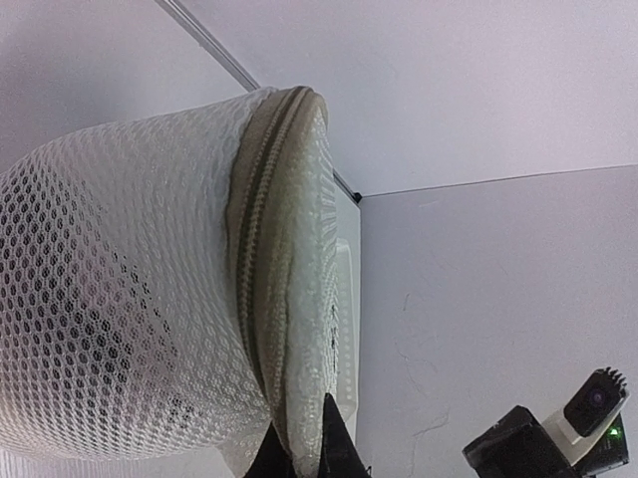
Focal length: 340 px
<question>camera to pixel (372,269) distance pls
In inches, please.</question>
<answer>35.0 inches</answer>
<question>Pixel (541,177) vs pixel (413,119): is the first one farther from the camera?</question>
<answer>yes</answer>
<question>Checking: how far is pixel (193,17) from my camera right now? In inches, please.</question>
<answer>15.2 inches</answer>
